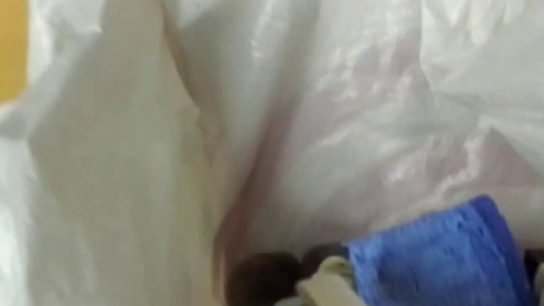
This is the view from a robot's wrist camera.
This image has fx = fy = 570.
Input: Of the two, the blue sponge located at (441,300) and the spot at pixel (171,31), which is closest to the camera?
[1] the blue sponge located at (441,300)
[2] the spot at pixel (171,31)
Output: [1]
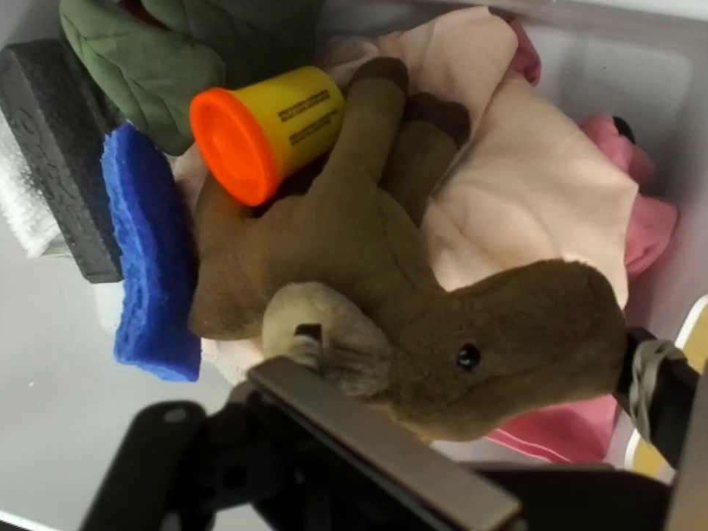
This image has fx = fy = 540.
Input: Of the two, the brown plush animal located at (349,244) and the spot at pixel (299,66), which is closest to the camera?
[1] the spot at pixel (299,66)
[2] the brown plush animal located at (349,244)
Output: [2]
